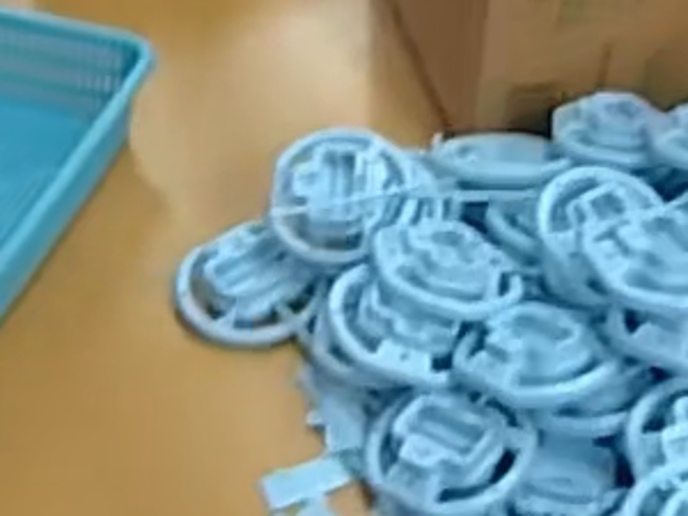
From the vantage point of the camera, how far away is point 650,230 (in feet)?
2.744

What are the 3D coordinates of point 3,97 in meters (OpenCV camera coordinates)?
(-0.280, -0.135, 1.155)

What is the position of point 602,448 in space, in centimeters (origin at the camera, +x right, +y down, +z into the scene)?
(16.1, 11.8, 84.1)

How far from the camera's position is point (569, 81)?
1036 mm

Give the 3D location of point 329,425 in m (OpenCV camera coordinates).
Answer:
(-0.008, 0.108, 0.900)

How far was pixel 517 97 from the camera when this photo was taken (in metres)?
1.035

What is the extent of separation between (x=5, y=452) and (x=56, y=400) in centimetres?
5.2

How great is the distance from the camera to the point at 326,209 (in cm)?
95.1

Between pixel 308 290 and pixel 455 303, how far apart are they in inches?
5.55

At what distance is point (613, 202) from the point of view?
2.900 ft

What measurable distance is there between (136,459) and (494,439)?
227 mm

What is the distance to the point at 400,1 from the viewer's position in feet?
4.104

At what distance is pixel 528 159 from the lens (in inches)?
40.07

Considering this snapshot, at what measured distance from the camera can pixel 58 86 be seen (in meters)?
1.148

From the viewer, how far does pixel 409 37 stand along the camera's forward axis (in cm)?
123.6

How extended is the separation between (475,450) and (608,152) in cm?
27.0

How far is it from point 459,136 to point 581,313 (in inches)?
9.90
